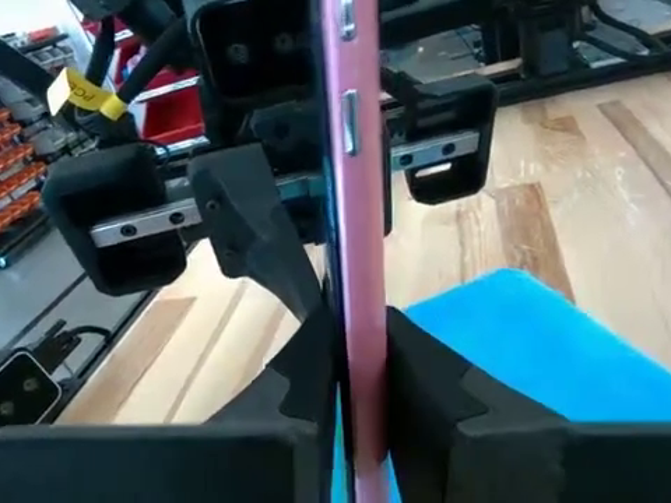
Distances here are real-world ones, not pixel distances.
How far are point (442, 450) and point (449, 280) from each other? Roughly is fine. 24 cm
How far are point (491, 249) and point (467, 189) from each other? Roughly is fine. 11 cm
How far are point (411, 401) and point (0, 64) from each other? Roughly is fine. 75 cm
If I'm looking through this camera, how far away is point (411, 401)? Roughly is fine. 8 cm
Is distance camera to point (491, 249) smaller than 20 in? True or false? true
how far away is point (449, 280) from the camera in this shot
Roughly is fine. 30 cm
